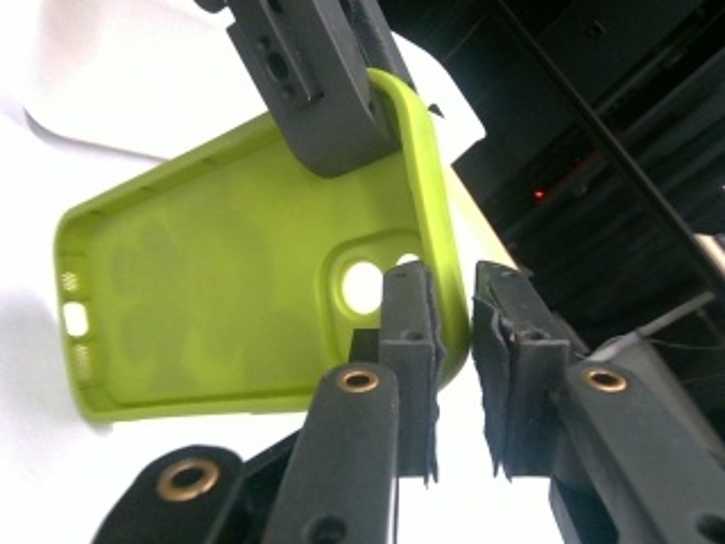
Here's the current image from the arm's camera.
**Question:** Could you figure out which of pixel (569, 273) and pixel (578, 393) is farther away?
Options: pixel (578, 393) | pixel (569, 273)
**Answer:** pixel (569, 273)

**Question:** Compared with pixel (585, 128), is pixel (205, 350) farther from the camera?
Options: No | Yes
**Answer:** No

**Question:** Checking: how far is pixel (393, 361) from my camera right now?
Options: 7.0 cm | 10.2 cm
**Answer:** 7.0 cm

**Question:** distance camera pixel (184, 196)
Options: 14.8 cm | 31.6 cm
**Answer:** 14.8 cm

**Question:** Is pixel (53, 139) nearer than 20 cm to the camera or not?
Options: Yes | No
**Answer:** No

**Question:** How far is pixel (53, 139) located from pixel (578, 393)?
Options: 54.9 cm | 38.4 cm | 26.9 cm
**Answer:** 26.9 cm

